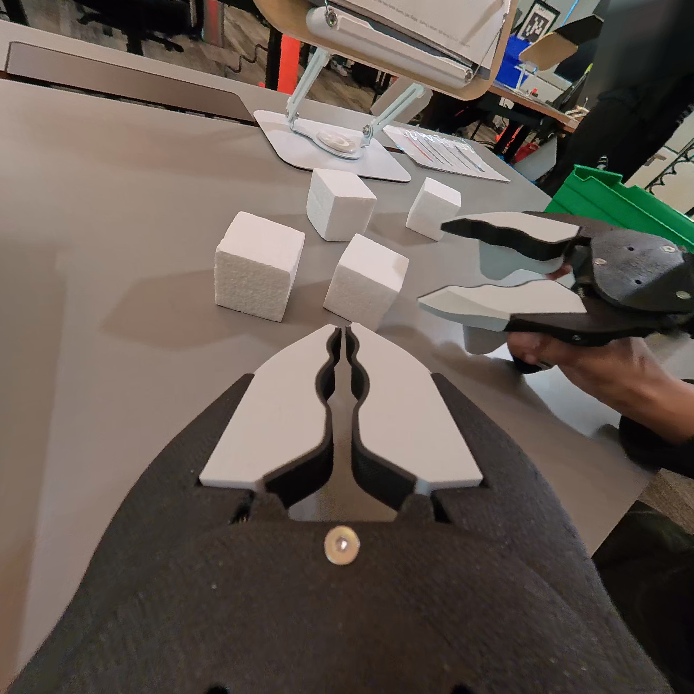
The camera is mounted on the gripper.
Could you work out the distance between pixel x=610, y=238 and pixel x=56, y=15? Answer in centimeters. 386.6
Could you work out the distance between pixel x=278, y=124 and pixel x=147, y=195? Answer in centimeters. 27.7
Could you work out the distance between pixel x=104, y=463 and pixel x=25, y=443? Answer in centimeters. 3.4
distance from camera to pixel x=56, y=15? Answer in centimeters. 215.6
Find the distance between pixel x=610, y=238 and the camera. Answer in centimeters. 18.9
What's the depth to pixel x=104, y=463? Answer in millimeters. 138
